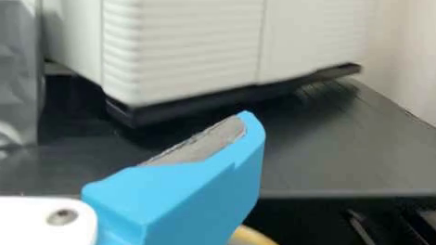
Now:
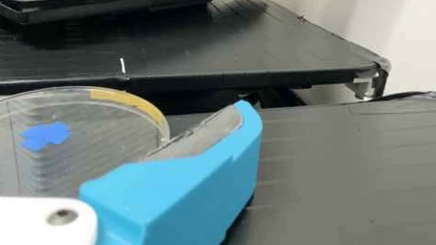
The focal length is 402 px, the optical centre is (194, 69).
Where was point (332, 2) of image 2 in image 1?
out of view
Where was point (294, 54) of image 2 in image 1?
[414, 166]
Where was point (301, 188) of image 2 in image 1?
out of view
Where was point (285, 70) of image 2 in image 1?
[412, 192]
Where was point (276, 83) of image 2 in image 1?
[403, 206]
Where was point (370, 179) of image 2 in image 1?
out of view
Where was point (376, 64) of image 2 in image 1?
out of view
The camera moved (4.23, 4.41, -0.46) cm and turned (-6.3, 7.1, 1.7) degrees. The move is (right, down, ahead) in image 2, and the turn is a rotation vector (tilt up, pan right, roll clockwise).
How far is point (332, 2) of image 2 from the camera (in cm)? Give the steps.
Match in image 1: out of view, so can't triangulate
Depth ≈ 44.3 cm
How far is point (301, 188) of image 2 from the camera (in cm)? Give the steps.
Match in image 1: out of view, so can't triangulate
Depth ≈ 15.9 cm
